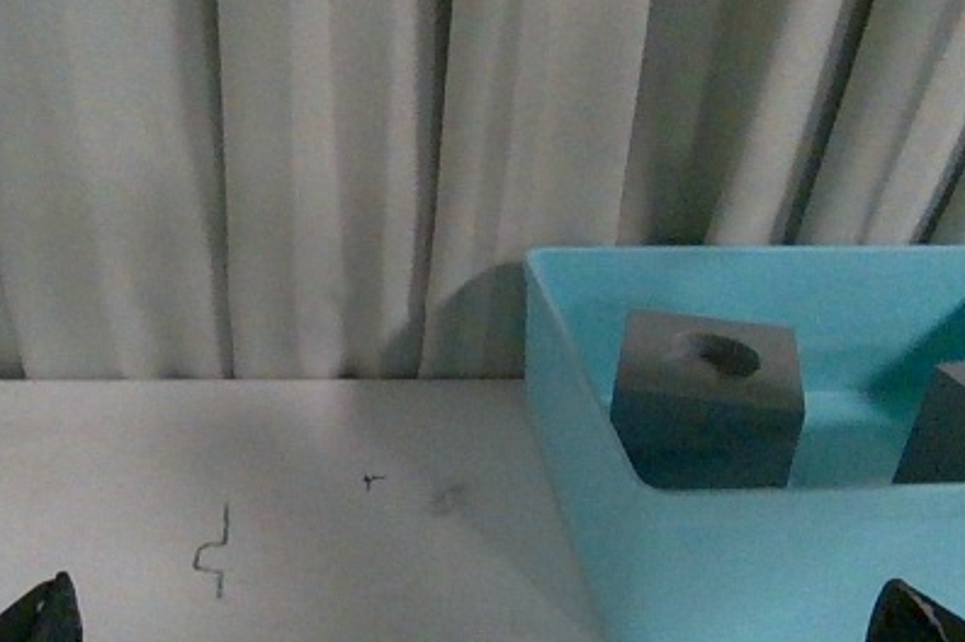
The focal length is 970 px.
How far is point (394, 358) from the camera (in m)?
0.63
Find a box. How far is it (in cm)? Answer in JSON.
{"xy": [693, 589], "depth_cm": 40.0}
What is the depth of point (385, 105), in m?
0.53
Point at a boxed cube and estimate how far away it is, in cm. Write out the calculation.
Pixel: (710, 390)
Edges: (615, 393), (803, 417)
Size in the image = √((803 − 615)² + (417 − 393)²) = 190 px
Real size ≈ 8.6 cm
Distance from the camera = focal length × real size / size in the image = 970 × 8.6 / 190 = 43.9 cm
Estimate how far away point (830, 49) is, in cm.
53.5
